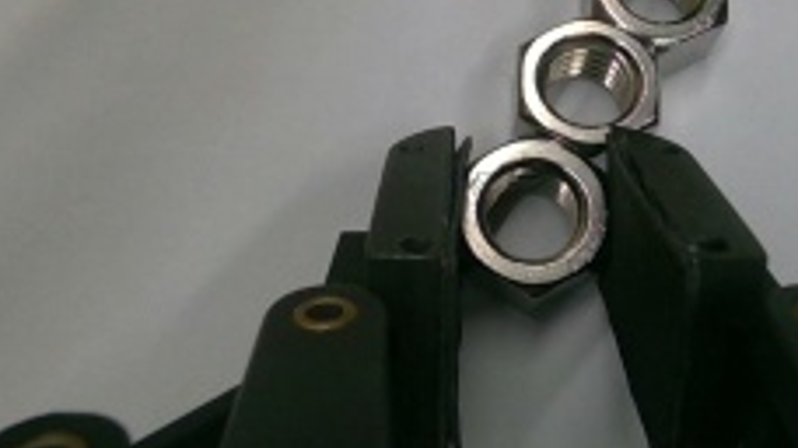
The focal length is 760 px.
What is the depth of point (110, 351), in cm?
10.6
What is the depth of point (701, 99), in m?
0.12
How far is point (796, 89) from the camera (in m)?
0.12
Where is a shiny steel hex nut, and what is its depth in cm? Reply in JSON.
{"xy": [530, 166], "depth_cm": 9.5}
